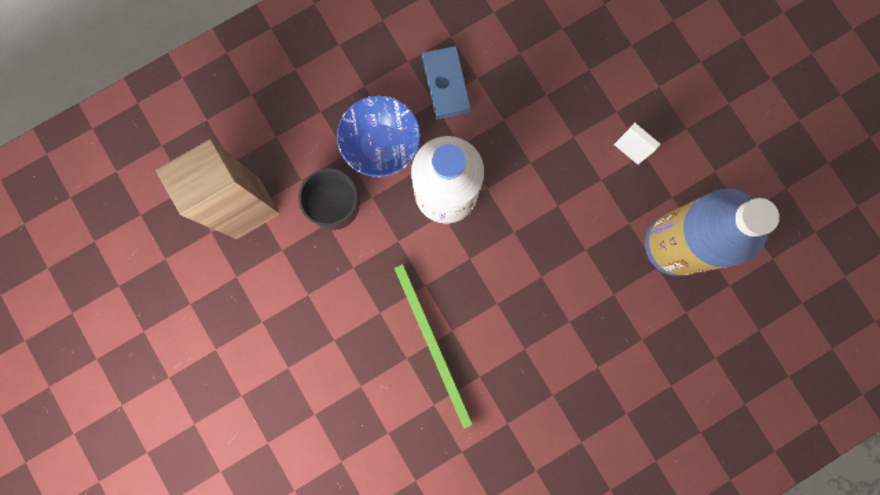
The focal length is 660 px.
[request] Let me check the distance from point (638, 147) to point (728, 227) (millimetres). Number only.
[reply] 167
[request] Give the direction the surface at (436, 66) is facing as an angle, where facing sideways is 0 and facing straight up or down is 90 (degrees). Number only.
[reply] 90
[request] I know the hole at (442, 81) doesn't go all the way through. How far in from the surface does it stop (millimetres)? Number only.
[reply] 8
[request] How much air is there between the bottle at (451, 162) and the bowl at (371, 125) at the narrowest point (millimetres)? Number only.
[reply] 12
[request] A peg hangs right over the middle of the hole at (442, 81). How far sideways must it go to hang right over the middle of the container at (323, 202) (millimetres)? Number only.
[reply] 180
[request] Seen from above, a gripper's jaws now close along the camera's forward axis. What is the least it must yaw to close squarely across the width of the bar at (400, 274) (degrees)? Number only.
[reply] 66
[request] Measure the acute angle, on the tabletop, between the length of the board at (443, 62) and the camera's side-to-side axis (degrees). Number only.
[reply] 78
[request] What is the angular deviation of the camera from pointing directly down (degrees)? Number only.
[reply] 7
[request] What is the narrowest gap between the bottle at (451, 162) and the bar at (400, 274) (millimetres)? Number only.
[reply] 60
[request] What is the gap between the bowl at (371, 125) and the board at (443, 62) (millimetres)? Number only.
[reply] 27
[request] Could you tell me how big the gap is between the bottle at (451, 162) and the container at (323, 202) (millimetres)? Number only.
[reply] 60
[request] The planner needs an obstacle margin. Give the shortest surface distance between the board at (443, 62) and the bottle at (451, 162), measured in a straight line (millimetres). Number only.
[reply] 49
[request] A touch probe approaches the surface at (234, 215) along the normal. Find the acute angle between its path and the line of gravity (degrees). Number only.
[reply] 90
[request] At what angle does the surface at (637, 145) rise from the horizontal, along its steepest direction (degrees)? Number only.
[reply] 89
